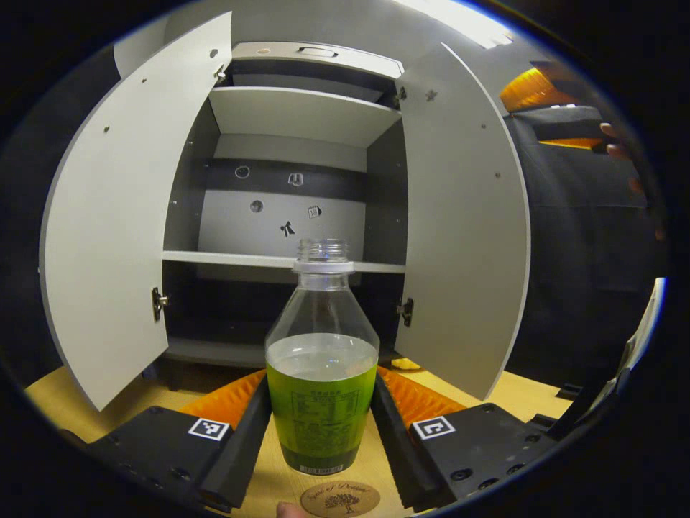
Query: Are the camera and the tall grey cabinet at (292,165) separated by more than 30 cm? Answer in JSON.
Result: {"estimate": true}
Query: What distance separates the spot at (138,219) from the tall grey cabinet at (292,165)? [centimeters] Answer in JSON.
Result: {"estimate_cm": 51.5}
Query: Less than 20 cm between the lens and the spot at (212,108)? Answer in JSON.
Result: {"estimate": false}
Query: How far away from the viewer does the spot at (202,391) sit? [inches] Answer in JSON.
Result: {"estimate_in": 13.6}
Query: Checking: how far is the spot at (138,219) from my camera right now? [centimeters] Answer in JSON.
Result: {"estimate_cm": 21.1}
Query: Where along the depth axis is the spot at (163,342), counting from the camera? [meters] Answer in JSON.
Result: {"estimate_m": 0.279}
